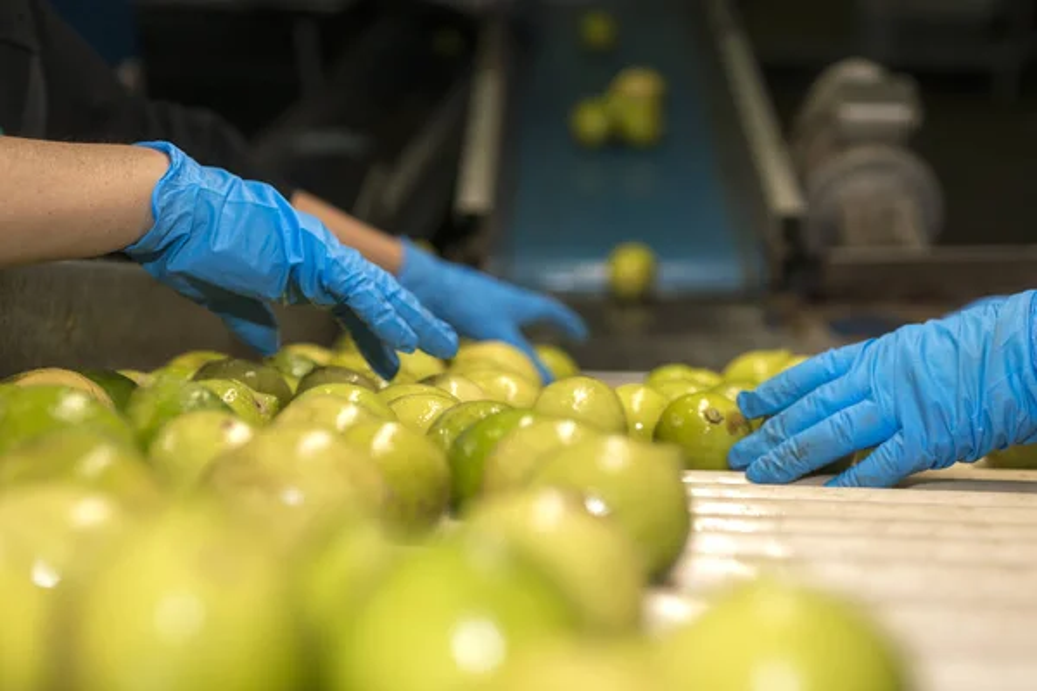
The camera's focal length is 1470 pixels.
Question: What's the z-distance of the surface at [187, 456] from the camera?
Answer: 60.4 centimetres

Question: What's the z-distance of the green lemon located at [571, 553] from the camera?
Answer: 51.4 centimetres

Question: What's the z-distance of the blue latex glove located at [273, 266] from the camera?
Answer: 85.0 centimetres

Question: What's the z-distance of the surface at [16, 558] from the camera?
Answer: 50.7 centimetres

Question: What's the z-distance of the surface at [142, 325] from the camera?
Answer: 95.4 centimetres

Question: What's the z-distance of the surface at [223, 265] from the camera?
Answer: 83.9 centimetres

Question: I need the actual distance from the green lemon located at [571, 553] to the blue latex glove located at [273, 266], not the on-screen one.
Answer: 39.1 centimetres

